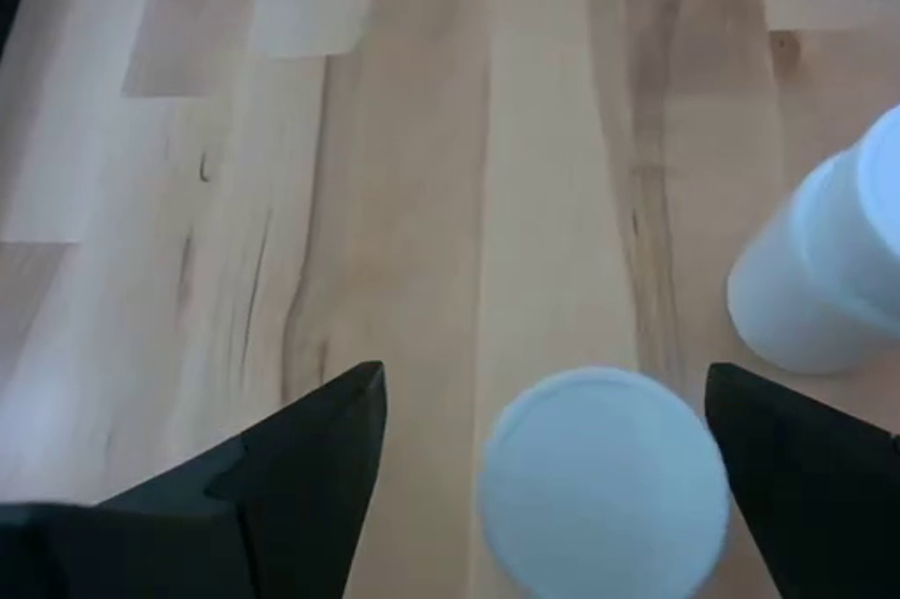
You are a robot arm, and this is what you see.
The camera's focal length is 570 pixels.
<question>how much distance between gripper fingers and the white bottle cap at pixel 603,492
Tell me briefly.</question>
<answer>Approximately 0.031 m.</answer>
